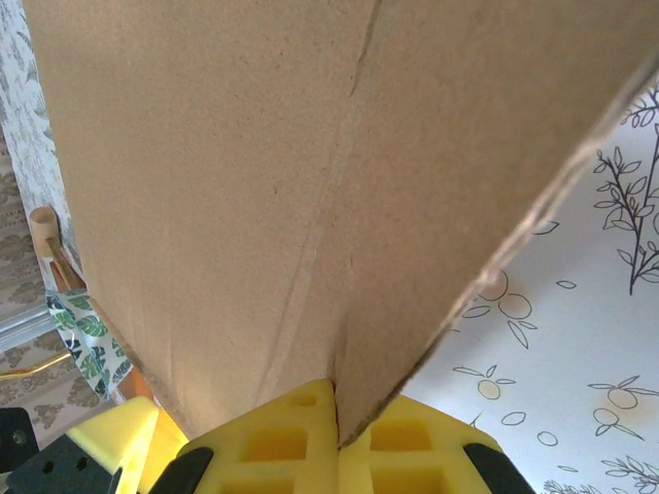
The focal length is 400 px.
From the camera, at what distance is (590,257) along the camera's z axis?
0.103 meters

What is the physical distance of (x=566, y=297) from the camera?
111 millimetres

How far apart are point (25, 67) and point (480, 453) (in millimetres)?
450

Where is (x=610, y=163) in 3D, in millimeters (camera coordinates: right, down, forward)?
(64, -19, 92)

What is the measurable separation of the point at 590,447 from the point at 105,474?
199 millimetres

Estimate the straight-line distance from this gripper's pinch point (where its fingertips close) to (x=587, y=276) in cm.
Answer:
7.2

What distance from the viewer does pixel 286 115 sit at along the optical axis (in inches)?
4.10

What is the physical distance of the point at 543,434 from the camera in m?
0.133

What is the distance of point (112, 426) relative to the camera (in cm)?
20.3

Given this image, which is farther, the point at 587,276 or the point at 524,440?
the point at 524,440

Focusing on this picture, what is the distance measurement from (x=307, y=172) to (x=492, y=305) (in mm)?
72

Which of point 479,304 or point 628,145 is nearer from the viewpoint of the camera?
point 628,145

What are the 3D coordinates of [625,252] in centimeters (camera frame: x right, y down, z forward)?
(7.1, 0.1, 9.7)

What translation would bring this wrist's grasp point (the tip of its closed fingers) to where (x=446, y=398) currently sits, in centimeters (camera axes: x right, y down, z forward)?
(4.3, 2.4, 6.3)

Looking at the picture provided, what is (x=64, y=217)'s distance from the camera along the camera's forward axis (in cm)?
45.3

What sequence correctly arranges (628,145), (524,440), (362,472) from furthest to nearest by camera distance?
(524,440) > (628,145) > (362,472)

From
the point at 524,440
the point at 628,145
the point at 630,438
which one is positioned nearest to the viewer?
the point at 628,145

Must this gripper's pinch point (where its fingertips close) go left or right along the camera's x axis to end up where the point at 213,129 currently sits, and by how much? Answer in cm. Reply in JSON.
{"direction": "left", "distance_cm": 4.0}

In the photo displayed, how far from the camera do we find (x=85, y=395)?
775 millimetres

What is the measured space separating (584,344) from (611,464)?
0.042 meters

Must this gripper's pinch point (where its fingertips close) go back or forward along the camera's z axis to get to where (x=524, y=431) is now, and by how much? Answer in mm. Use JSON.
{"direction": "forward", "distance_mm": 44}

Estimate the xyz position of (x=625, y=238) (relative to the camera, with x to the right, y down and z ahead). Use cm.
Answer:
(7.1, -0.2, 9.6)

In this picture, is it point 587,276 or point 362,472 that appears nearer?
point 362,472

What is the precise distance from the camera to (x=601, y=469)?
0.404 ft

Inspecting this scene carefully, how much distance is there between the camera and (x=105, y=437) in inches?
7.71

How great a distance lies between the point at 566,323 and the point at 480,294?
0.084 feet

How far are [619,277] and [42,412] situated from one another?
0.928m
